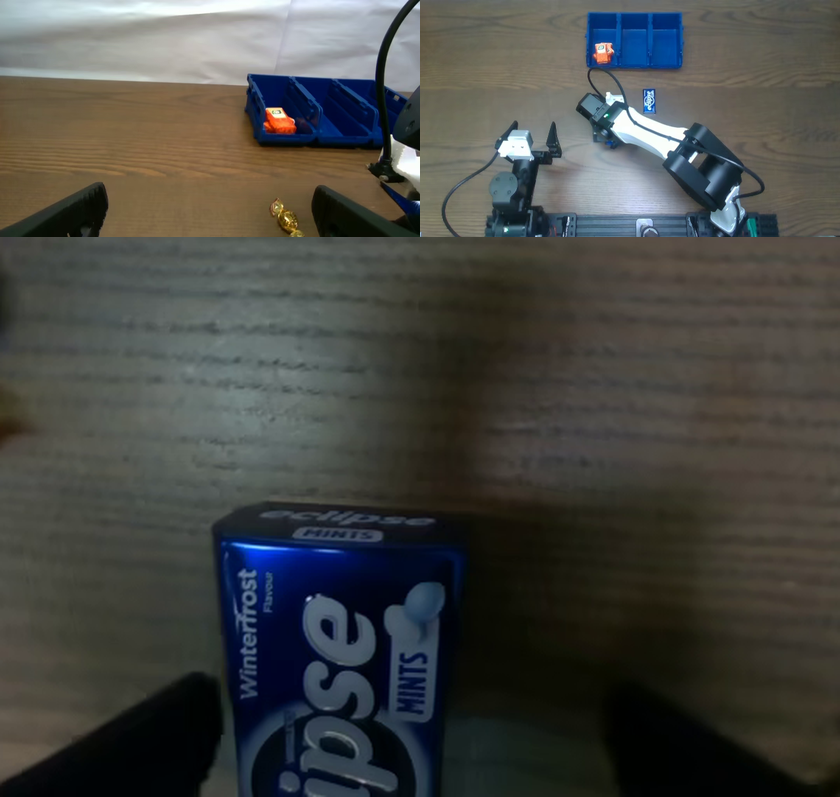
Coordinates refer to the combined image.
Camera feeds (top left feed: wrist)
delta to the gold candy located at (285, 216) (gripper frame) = Right 4 in, down 6 in, forward 5 in
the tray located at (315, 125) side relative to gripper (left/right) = Right
